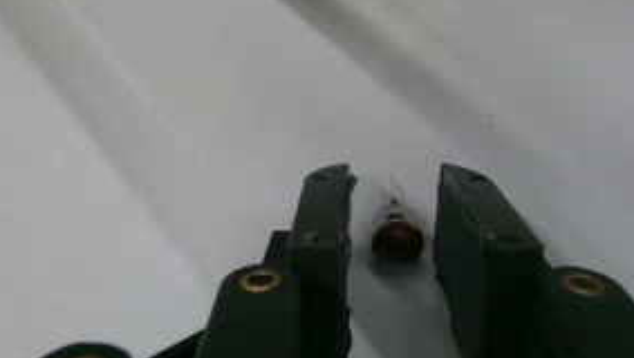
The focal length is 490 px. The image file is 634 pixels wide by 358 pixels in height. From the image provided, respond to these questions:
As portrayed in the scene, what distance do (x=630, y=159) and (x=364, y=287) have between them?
0.237 ft

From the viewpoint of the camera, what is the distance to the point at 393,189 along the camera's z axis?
117 mm

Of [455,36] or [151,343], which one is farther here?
[455,36]

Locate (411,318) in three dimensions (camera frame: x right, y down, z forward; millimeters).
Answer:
(20, 30, 105)

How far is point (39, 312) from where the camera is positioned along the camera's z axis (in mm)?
113

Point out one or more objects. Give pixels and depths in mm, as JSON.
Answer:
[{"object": "small brown bulb", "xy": [395, 238], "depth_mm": 102}]

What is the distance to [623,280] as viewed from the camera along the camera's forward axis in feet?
0.34

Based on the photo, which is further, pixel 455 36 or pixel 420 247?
pixel 455 36

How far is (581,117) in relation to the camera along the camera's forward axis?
120 millimetres

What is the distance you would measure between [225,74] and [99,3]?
0.05 m

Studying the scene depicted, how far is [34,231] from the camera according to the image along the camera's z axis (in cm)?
12.2

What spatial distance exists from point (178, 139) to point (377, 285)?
63mm

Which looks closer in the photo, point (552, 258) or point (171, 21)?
point (552, 258)

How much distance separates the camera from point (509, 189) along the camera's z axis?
0.12 metres

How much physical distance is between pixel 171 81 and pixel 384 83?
0.192 feet

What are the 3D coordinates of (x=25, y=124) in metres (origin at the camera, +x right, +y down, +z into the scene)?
(-0.078, -0.015, 0.135)

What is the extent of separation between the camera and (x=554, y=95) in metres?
0.12

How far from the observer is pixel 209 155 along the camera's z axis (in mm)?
126
